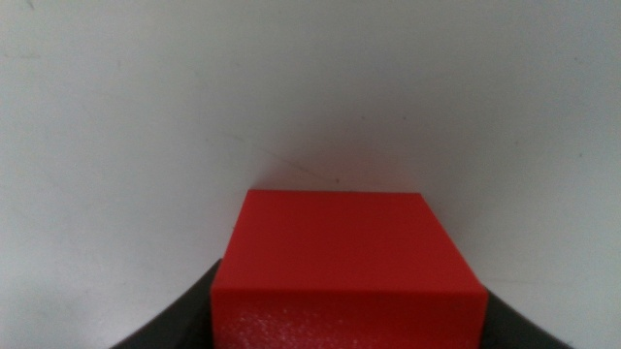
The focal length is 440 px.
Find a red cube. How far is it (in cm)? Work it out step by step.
Location: (345, 275)
Opposite edges: (218, 269), (470, 269)
Apparent span = 470 - 218 = 252 px
Physical span ~ 5.2 cm
Depth = focal length * physical span / apparent span = 440 * 5.2 / 252 = 9.1 cm
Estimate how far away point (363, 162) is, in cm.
12.7
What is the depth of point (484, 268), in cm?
13.7
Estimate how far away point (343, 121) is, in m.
0.12
